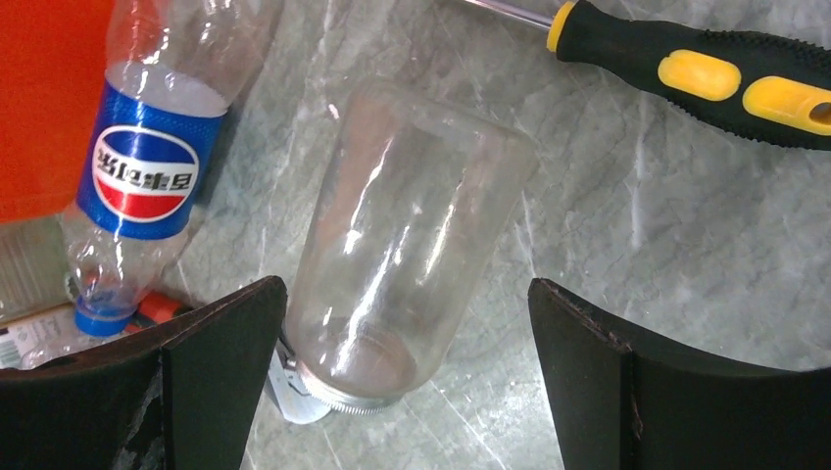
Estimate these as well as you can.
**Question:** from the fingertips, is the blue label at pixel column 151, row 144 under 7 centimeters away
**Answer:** No

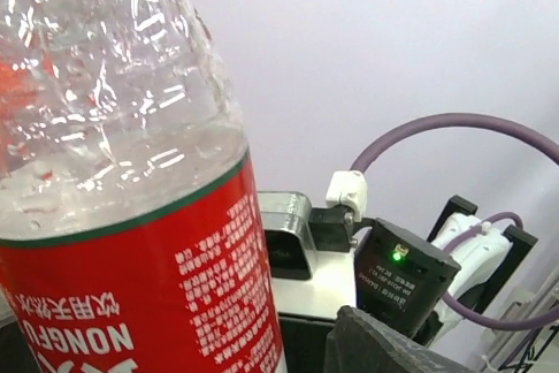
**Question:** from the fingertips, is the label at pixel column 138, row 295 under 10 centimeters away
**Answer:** Yes

